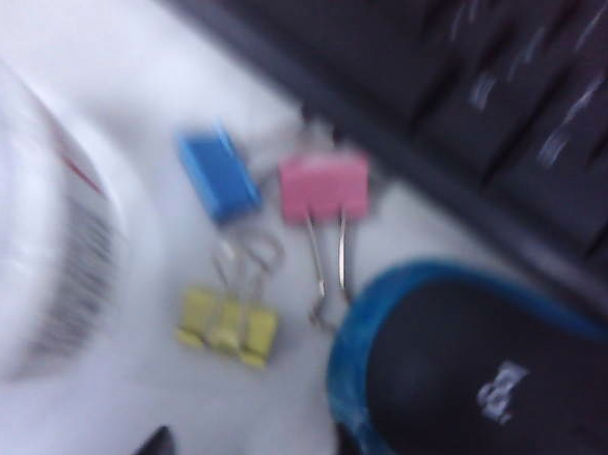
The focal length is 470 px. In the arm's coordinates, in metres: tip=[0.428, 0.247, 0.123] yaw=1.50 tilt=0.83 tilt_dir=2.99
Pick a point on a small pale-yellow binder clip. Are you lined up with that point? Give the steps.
Small pale-yellow binder clip: at (229, 322)
Going straight down, the gripper lands at: (257, 416)
Offset right in the picture: about -0.008 m
Offset up in the picture: about 0.025 m
Picture right, in the arm's axes = (cos(yaw), sin(yaw)) = (cos(1.50), sin(1.50)) = (0.071, 0.997)
Picture up, in the arm's axes = (-sin(yaw), cos(yaw)) = (-0.997, 0.071)
Move = offset right * picture right + offset up * picture up = -0.008 * (0.071, 0.997) + 0.025 * (-0.997, 0.071) = (-0.025, -0.006) m
Goal = tip + move = (0.428, 0.247) + (-0.025, -0.006) = (0.403, 0.241) m
Distance to move = sqrt((-0.025)^2 + (-0.006)^2) = 0.026 m
Lined up (within 0.02 m)? 0.026 >= 0.02, so no
